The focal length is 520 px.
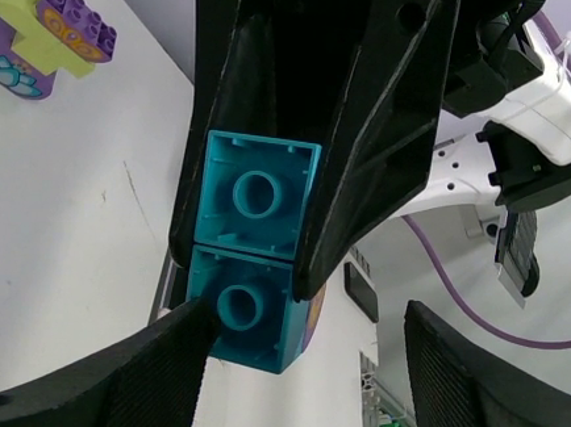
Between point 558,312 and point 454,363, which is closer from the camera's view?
point 454,363

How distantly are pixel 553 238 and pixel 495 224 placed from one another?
30.2cm

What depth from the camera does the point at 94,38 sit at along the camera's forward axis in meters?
0.419

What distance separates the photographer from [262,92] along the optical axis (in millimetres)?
180

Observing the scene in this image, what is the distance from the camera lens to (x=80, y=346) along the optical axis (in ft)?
1.391

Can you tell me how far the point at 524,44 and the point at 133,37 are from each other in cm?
48.4

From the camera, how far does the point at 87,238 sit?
1.540 ft

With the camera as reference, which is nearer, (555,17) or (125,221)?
(125,221)

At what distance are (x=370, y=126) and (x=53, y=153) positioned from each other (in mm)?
403

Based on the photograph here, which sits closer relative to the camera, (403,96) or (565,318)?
(403,96)

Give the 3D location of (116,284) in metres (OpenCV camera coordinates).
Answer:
(-0.154, 0.066, 0.481)

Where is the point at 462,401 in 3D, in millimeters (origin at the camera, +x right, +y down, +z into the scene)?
(30, 32, 83)

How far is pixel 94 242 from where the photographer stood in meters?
0.475

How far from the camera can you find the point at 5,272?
39.1 cm

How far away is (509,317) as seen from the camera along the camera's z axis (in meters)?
1.320

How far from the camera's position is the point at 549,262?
1.162 meters

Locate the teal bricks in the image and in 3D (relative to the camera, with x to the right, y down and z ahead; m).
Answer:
[251, 256], at (-0.009, 0.012, 0.137)

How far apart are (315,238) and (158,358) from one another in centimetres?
4.7
